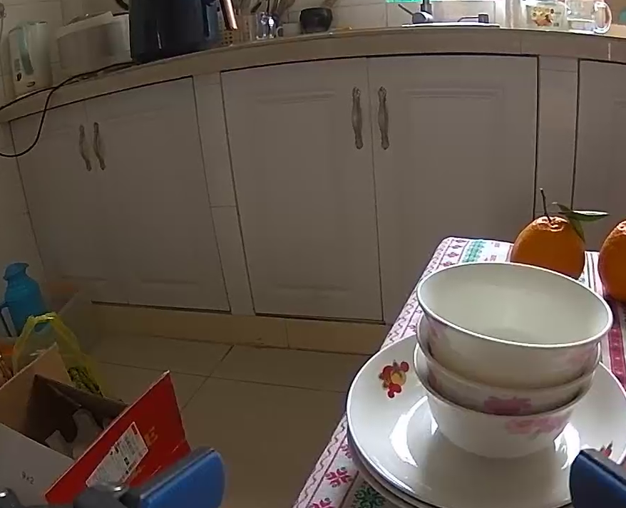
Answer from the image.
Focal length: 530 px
Q: How far into the scene is the spot at pixel <47, 201>, counting from the camera (meters)?
A: about 1.64 m
Q: Depth reading at the spot at pixel <207, 82> (meters)?
A: about 1.29 m
Q: Estimate the real-world distance between the spot at pixel <153, 30> and the spot at pixel <403, 327>. Give it in meters.
A: about 1.17 m
